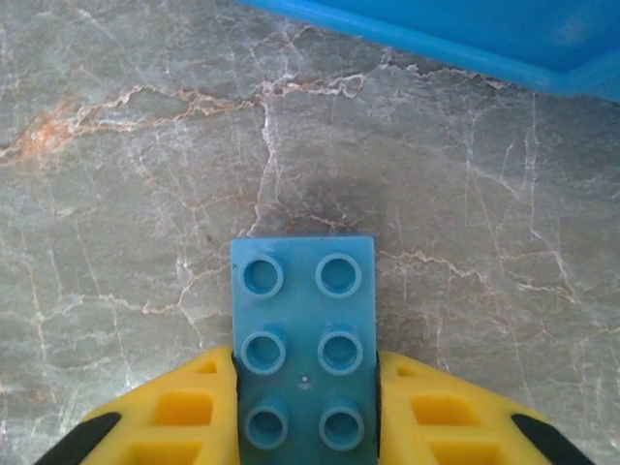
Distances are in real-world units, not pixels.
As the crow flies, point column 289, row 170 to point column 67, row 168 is 62 mm.
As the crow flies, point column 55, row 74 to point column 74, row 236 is 45 mm.
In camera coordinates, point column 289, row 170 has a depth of 102 mm.
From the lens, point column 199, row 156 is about 102 mm away.
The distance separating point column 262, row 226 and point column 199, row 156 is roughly 25 mm.
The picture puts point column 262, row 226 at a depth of 102 mm.
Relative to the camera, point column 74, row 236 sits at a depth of 104 mm.
